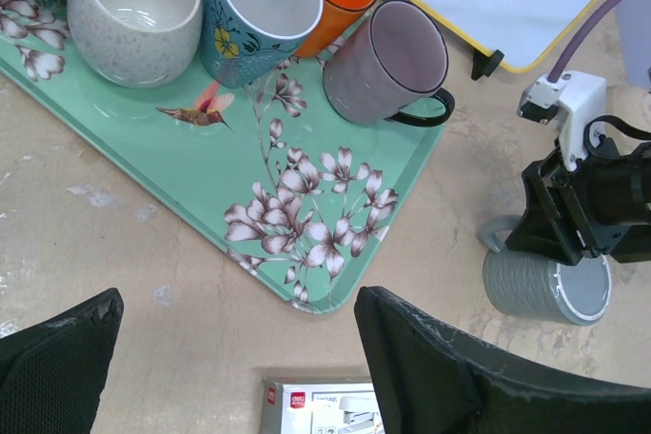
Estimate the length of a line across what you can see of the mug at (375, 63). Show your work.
Physical span ~ 11.0 cm
Opposite edges: (327, 63), (447, 63)
Span in pixels = 447 - 327 = 120 px
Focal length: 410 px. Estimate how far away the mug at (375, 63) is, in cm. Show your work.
Distance = focal length * physical span / span in pixels = 410 * 11.0 / 120 = 37.6 cm
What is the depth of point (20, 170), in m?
0.303
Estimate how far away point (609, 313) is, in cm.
56.3
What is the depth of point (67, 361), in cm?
10.7
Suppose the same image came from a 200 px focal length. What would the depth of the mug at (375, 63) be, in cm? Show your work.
Distance = focal length * physical span / span in pixels = 200 * 11.0 / 120 = 18.3 cm
